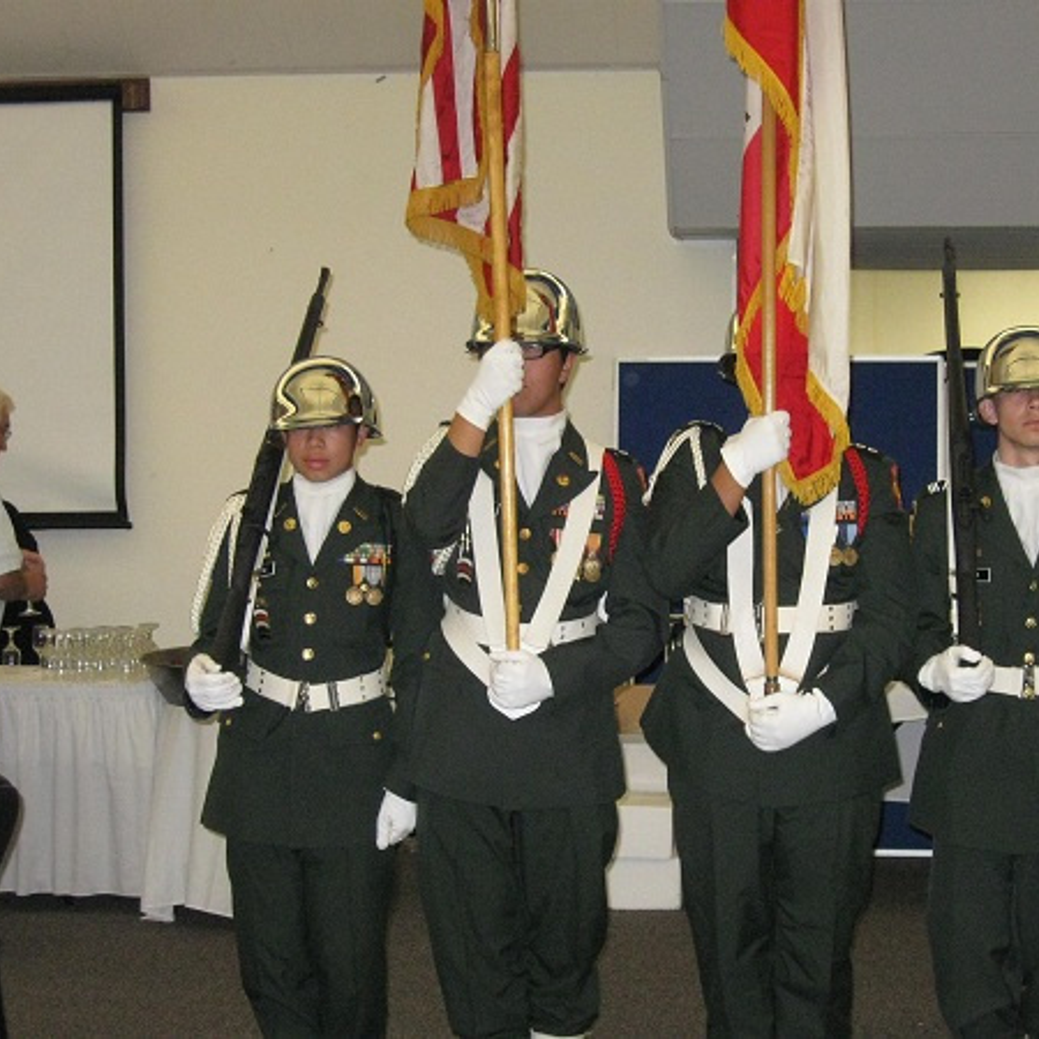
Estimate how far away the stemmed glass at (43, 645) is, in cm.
575.0
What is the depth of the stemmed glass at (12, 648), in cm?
612.5
